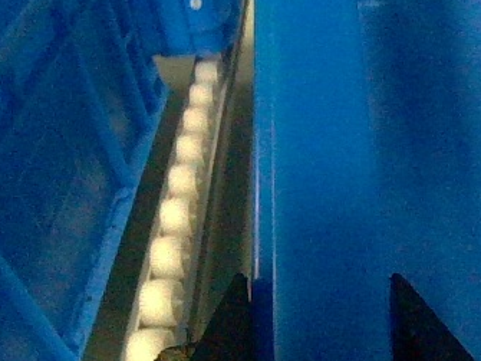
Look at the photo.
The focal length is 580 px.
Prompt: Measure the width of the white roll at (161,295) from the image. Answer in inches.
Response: 1.1 in

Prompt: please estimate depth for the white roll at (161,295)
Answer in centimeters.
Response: 36.9 cm

